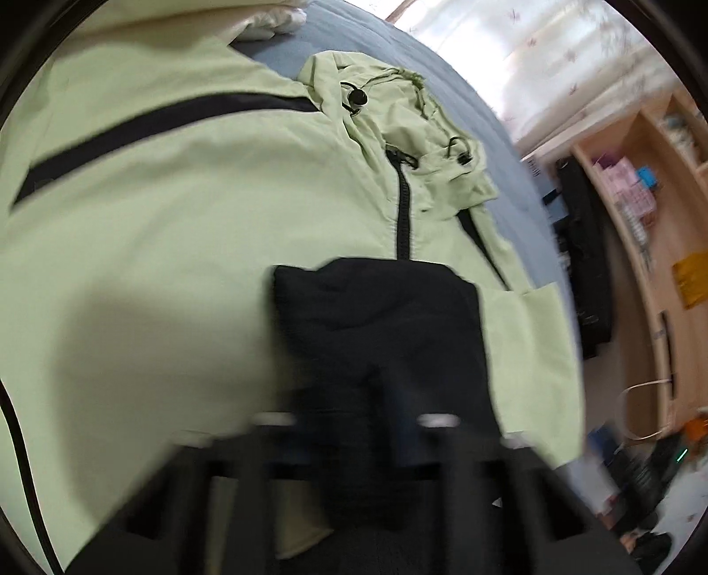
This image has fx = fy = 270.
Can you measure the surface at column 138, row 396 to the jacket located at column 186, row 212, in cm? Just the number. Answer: 8.2
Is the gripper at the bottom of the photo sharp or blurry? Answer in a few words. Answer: Blurry and out of focus
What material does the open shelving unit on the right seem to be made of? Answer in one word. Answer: Wood
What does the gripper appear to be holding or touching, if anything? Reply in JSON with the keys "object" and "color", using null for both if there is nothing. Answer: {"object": "cloth", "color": "black"}
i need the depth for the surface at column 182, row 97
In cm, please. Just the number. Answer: 10.0
